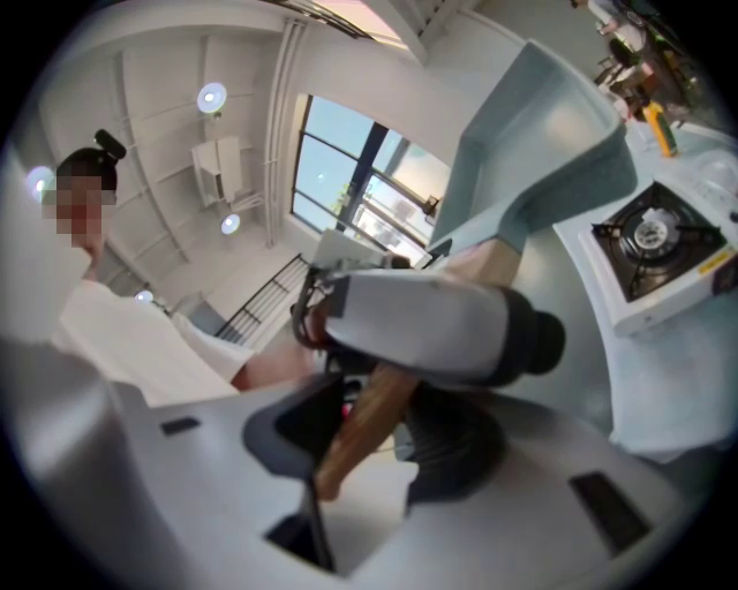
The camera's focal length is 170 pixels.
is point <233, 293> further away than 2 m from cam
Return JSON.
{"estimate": true}
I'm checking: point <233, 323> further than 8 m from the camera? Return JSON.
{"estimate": false}
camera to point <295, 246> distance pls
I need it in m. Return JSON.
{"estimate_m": 6.02}
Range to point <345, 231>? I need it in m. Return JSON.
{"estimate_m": 4.86}
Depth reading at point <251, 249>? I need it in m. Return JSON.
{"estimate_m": 5.36}
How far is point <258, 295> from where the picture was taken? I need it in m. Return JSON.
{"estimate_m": 4.96}
